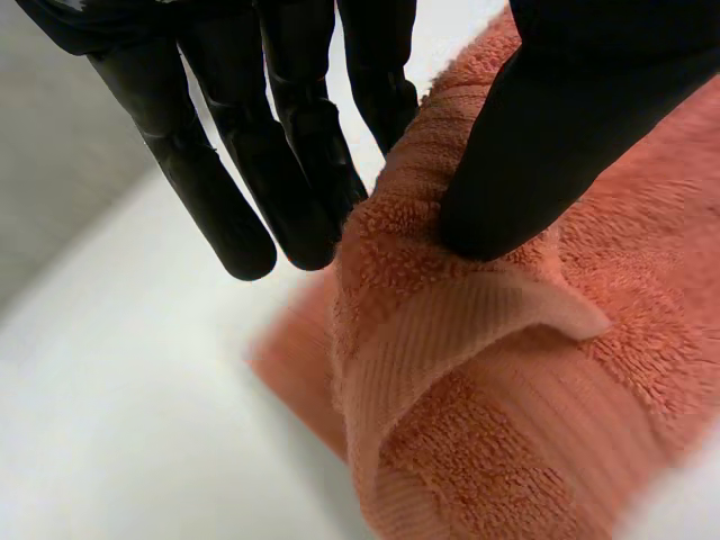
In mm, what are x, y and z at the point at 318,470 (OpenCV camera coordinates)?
(-19, 91, 203)

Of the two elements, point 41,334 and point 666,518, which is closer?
point 666,518

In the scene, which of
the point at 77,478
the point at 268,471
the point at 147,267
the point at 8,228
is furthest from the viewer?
the point at 8,228

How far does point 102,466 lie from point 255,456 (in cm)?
12.0

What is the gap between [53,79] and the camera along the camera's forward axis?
468 millimetres

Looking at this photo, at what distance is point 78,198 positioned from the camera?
526 mm

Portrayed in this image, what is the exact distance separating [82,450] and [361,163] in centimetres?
28.1

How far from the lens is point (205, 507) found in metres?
0.219

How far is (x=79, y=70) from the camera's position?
481mm

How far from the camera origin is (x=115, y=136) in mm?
527

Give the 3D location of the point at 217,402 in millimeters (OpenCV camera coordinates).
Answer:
(-84, 76, 259)

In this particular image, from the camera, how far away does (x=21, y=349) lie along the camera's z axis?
43.0cm

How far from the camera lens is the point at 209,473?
231mm

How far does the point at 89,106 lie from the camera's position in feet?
1.639

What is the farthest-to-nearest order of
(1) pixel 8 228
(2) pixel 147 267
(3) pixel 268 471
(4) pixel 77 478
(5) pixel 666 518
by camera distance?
(1) pixel 8 228, (2) pixel 147 267, (4) pixel 77 478, (3) pixel 268 471, (5) pixel 666 518

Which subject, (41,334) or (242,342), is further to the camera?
(41,334)

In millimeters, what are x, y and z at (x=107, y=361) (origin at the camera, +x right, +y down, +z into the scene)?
(-197, 68, 340)

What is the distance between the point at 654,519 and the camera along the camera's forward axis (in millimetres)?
136

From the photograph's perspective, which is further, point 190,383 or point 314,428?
point 190,383

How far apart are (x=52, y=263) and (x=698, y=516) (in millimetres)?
626

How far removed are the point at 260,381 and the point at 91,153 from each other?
0.424 m

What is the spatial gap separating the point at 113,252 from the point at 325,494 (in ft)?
1.263

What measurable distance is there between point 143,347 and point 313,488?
0.197 meters
